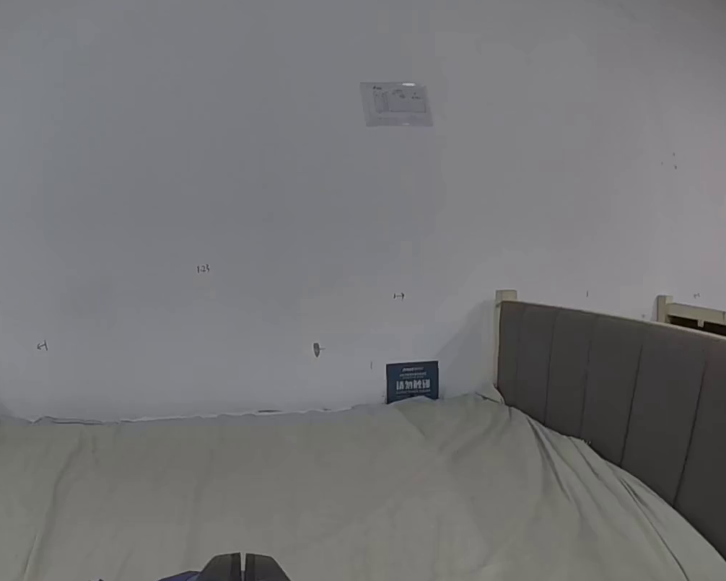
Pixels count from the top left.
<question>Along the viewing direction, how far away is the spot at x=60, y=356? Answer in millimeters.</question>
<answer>Around 1124mm</answer>
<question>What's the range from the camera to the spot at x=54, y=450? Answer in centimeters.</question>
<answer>Around 77.5cm</answer>
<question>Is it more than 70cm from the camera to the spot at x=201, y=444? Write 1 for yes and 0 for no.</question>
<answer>1</answer>
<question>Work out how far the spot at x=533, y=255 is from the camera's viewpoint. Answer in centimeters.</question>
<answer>Around 138.5cm</answer>
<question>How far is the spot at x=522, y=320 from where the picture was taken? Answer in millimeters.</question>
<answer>Around 1118mm</answer>
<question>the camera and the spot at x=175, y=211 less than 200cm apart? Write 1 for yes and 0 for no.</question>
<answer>1</answer>
